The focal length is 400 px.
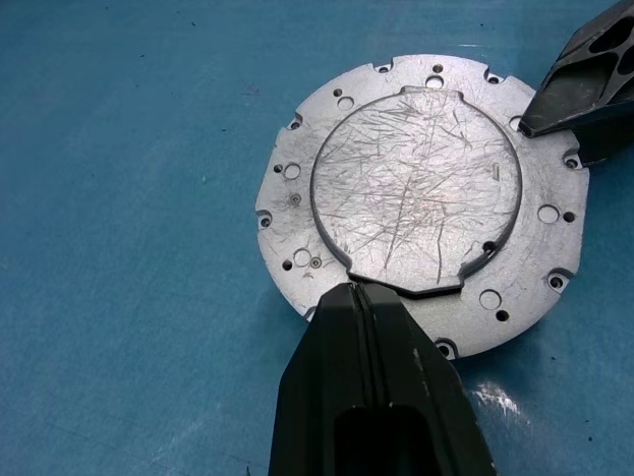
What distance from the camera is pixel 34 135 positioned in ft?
0.73

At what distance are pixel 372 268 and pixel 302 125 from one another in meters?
0.06

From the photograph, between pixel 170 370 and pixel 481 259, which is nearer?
pixel 481 259

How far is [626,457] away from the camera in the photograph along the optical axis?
108 mm

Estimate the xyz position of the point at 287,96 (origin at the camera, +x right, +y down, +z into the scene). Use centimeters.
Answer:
(-1.5, -7.2, 20.5)

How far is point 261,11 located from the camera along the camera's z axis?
0.25 metres

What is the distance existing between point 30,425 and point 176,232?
87mm

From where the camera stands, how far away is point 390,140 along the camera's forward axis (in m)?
0.12

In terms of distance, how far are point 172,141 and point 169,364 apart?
112mm

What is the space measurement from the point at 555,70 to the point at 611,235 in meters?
0.06

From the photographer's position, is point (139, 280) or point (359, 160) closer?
point (359, 160)

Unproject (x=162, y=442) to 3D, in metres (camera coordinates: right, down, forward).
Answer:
(-0.051, 0.068, 0.130)

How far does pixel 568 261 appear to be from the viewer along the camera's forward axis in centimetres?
10.1

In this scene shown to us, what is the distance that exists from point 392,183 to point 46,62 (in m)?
0.27

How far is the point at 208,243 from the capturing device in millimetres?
166

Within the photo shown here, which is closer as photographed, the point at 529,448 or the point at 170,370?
the point at 529,448

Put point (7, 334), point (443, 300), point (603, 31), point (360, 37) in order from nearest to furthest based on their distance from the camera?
1. point (443, 300)
2. point (603, 31)
3. point (7, 334)
4. point (360, 37)

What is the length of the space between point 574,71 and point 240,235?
13.0cm

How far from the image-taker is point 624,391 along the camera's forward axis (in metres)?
0.12

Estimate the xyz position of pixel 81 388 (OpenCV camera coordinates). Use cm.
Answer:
(-8.6, 5.5, 14.5)

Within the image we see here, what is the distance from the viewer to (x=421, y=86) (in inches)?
4.99

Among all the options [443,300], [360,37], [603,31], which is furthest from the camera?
[360,37]

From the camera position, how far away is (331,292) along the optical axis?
92 millimetres
